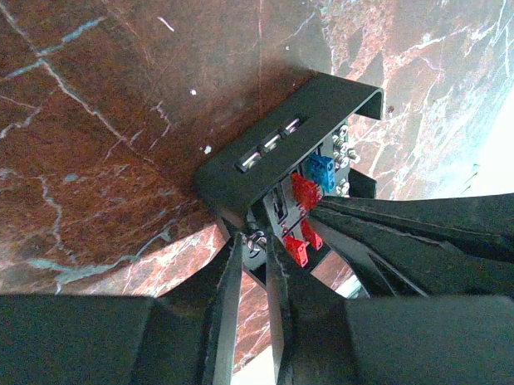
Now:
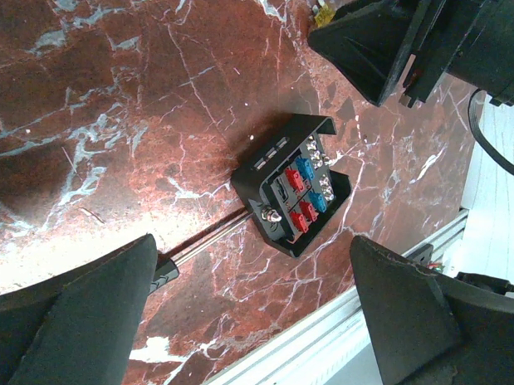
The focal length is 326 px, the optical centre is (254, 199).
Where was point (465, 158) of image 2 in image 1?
[495, 111]
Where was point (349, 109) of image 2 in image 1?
[376, 73]
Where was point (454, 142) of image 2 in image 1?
[491, 94]
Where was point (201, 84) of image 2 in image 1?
[74, 63]
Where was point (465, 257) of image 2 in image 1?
hidden
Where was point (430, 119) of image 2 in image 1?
[474, 70]
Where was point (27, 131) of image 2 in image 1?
out of view
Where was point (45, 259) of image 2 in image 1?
out of view
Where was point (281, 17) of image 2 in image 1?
out of view
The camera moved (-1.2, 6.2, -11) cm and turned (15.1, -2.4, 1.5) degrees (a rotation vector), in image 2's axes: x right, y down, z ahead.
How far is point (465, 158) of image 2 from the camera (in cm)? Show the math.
In image 1: (495, 111)
Lens distortion: small
Corrected for the turn = (495, 111) rotated by (-15.1, 2.4, -1.5) degrees = (506, 191)
Disparity in x = 506 - 465 = 41 px
Pixels from centre = 506 - 254 = 252 px
Depth = (focal length * move right - pixels from centre * move ahead) / disparity = (326 * (-1.2) - 252 * (-11)) / 41 = (-391.2 - (-2772)) / 41 = 2380.8 / 41 = 58.1 cm
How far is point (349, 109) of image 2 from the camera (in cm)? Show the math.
In image 1: (376, 73)
Lens distortion: small
Corrected for the turn = (376, 73) rotated by (-15.1, 2.4, -1.5) degrees = (381, 160)
Disparity in y = 160 - 109 = 51 px
Pixels from centre = 160 - 199 = -39 px
Depth = (focal length * move down - pixels from centre * move ahead) / disparity = (326 * 6.2 - (-39) * (-11)) / 51 = (2021.2 - 429) / 51 = 1592.2 / 51 = 31.2 cm
